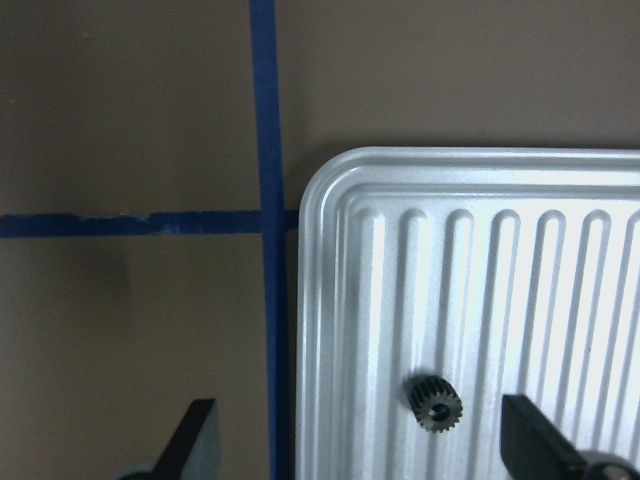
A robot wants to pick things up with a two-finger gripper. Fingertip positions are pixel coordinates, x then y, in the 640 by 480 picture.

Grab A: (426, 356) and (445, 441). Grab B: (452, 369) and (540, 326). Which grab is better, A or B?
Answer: A

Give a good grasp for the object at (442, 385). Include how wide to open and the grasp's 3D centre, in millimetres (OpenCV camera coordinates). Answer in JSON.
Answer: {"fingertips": [[390, 420], [476, 379]], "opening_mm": 44, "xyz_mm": [52, 74, 215]}

